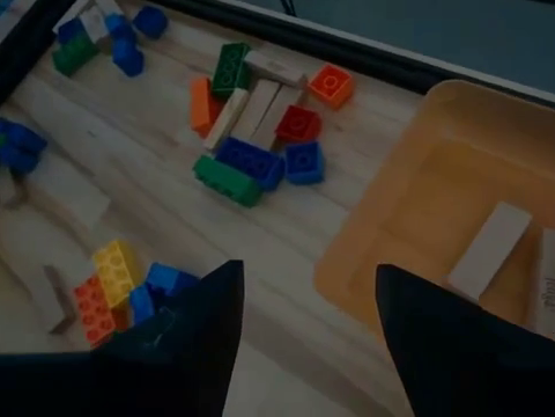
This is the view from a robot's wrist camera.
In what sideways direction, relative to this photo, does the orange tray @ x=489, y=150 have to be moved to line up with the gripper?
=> Left
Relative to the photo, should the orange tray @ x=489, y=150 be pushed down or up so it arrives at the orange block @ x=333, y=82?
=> Up
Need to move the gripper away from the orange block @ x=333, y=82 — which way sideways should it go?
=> Left
